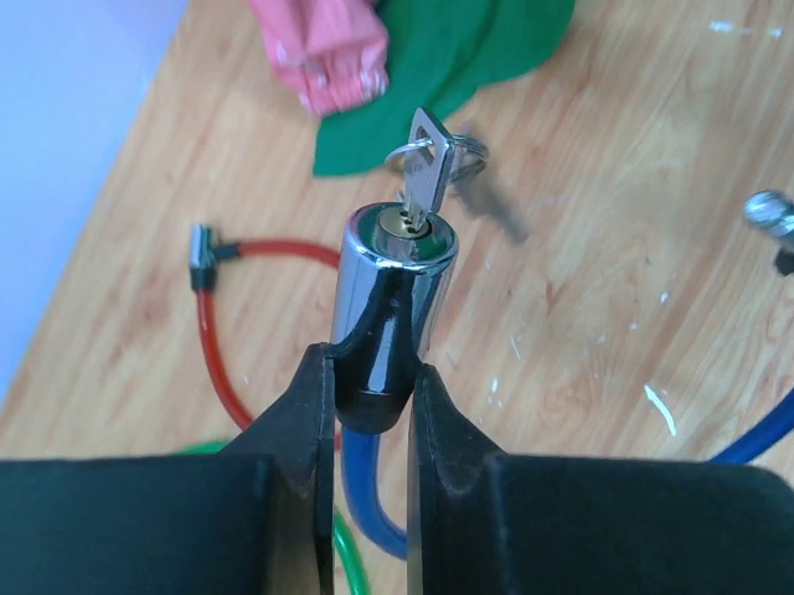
Q: Depth reading at the chrome cylinder near x=400, y=257 (meters)? Return JSON.
A: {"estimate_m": 0.110}
Q: How wide is the chrome cylinder near x=400, y=257, so I know how far to open the claw (meters)? Return JSON.
A: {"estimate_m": 0.023}
Q: Tell me how far it is between the chrome cylinder near x=400, y=257 and the green cloth near x=469, y=44. Measure in meters. Return JSON.
A: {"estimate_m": 0.368}
